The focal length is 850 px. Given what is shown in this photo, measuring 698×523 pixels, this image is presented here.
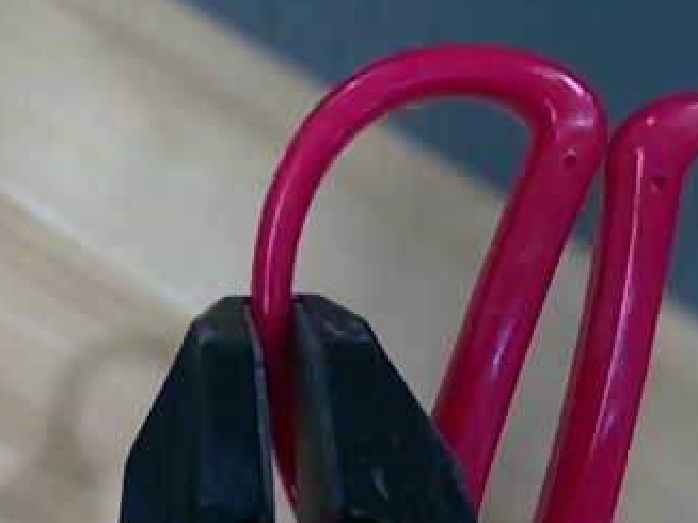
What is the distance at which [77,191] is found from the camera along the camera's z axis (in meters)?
0.230

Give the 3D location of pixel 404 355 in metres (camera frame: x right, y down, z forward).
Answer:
(0.015, 0.027, 0.243)

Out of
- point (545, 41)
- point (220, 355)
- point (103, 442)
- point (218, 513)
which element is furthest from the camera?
point (545, 41)

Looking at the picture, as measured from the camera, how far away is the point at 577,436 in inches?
4.46

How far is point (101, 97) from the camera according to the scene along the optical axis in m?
0.249

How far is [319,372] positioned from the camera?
9.9 cm

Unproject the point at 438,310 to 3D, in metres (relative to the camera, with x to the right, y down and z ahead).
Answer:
(0.025, 0.014, 0.256)

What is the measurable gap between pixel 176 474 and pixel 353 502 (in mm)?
18

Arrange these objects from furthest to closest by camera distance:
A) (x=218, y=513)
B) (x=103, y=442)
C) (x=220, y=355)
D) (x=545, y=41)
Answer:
(x=545, y=41), (x=103, y=442), (x=220, y=355), (x=218, y=513)

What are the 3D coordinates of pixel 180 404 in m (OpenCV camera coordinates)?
(-0.019, 0.016, 0.093)

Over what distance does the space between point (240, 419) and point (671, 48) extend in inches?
7.15

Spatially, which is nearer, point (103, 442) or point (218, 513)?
point (218, 513)

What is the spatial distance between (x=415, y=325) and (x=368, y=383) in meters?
0.154

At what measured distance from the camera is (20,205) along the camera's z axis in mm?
220

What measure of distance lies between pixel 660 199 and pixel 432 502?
53 millimetres

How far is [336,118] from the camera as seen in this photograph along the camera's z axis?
0.367 feet

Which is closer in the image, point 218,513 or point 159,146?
point 218,513

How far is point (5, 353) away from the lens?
0.653 feet

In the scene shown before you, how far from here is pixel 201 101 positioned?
0.261 metres

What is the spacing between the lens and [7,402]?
193mm

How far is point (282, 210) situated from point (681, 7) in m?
0.150

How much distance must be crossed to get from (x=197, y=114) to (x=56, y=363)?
94 mm

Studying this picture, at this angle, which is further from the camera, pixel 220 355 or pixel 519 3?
pixel 519 3
